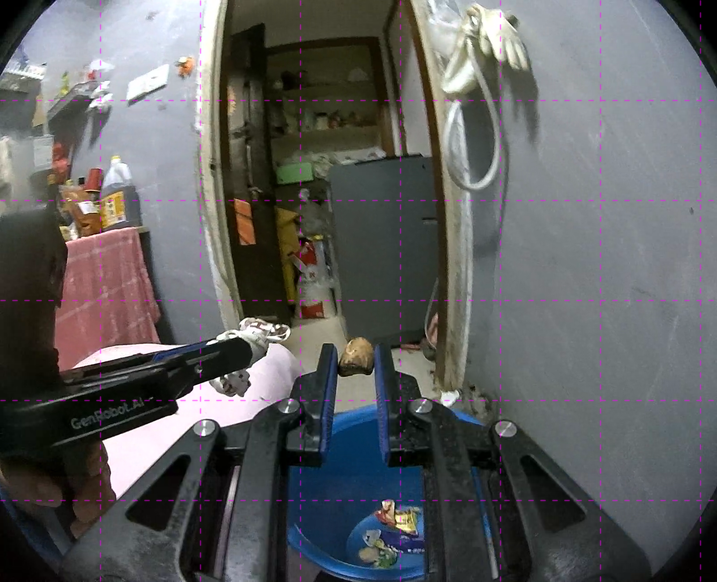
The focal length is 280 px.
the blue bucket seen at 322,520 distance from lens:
31.9 cm
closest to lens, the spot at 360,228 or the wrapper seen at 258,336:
the wrapper seen at 258,336
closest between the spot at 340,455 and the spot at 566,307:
the spot at 340,455
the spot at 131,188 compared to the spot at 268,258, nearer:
the spot at 131,188
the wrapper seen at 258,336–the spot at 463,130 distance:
77.4 cm
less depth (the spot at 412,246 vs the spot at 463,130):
the spot at 463,130
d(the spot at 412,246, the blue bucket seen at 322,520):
103.0 cm
